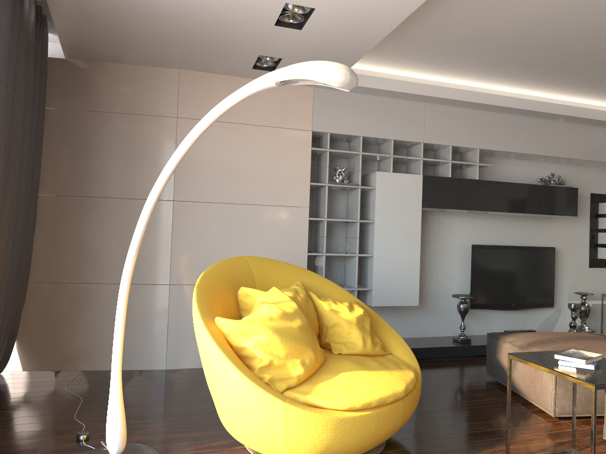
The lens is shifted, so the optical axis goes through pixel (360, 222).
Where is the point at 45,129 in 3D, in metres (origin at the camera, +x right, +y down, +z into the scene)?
(-2.51, -0.73, 4.15)

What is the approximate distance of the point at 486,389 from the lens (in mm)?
4043

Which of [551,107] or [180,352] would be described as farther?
[551,107]

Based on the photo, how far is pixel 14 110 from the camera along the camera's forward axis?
121 inches

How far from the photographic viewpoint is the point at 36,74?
3633 millimetres

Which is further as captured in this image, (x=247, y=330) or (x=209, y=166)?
(x=209, y=166)

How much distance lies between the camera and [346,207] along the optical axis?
522 centimetres

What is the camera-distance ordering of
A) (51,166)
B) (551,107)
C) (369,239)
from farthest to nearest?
(551,107) → (369,239) → (51,166)

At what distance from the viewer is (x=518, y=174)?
596 centimetres

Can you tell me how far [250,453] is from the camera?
271 centimetres

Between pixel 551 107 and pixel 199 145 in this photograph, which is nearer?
pixel 199 145

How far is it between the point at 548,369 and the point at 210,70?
347cm

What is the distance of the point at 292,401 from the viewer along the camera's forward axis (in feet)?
7.51

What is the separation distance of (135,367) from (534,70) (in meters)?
4.25

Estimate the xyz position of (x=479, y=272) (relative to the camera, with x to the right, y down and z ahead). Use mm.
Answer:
(1285, 543, 5606)

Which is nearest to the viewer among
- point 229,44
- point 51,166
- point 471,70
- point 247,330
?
point 247,330

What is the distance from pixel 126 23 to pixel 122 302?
77.8 inches

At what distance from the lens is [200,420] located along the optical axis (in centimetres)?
316

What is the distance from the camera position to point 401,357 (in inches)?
130

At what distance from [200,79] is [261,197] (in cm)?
112

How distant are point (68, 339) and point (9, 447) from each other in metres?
1.57

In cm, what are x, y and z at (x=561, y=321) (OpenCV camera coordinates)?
(237, 117, 614)

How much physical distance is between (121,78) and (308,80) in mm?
2967
